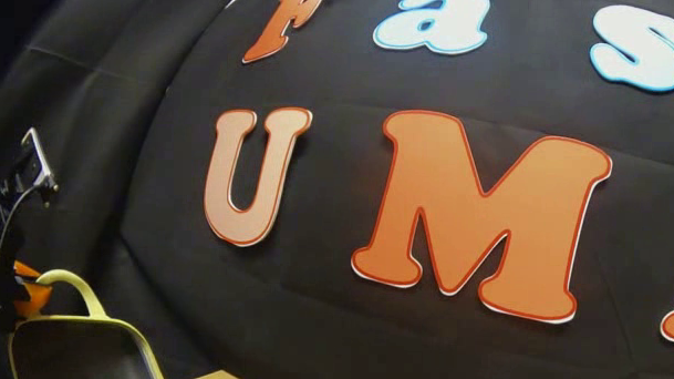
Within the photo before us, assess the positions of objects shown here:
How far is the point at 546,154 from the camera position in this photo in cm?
44.2

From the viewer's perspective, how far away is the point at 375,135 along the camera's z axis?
588mm

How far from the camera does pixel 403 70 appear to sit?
1.986ft

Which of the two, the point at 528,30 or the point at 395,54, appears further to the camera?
the point at 395,54

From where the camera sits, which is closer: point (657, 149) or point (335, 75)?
point (657, 149)

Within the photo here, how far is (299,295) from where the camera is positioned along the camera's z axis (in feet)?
2.009

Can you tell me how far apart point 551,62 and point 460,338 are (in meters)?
0.535

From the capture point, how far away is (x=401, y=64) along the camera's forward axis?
2.008ft

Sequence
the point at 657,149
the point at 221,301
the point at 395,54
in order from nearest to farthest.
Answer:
1. the point at 657,149
2. the point at 395,54
3. the point at 221,301

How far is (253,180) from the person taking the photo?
0.699 m

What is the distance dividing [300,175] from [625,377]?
0.672m

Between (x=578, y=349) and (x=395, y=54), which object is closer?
(x=578, y=349)

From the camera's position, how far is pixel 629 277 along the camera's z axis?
0.349 meters

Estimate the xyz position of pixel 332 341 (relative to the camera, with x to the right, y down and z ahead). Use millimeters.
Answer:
(-25, 296, 577)

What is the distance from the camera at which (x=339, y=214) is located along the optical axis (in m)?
0.589

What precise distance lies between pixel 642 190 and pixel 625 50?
301mm

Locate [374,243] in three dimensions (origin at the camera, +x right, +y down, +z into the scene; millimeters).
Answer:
(58, 94, 546)

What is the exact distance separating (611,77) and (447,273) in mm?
455

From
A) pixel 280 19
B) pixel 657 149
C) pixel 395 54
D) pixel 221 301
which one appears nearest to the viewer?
pixel 657 149

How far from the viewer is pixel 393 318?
519mm

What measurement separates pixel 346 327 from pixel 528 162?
0.422 meters

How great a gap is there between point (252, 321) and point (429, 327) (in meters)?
0.373

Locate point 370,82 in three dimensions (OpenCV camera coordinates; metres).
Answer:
(0.046, -0.222, 0.630)
